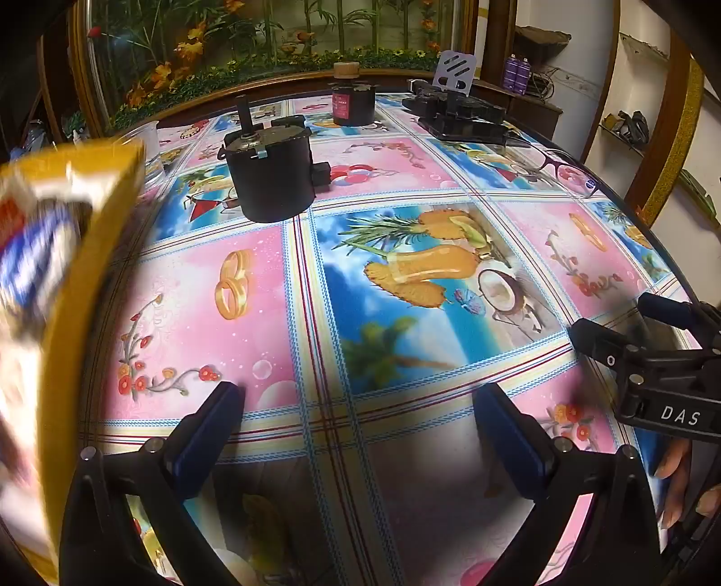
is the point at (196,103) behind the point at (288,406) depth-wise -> yes
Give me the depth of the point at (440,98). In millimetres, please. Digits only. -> 342
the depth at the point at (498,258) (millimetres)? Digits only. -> 168
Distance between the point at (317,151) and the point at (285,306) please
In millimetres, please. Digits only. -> 203
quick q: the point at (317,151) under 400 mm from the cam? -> yes
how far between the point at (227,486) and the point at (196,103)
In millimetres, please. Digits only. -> 1324
